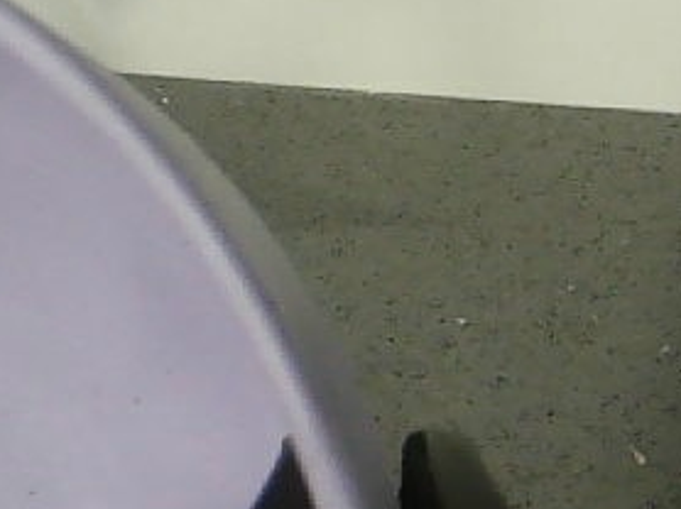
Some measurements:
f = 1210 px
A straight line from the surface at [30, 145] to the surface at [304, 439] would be 5.4 cm long.
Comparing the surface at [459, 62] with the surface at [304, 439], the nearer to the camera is the surface at [304, 439].
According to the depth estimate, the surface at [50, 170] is 13.0 cm from the camera.
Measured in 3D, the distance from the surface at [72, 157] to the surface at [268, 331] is 4.0 cm.
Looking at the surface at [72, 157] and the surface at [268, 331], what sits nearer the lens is the surface at [268, 331].
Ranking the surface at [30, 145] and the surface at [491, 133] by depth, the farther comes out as the surface at [491, 133].
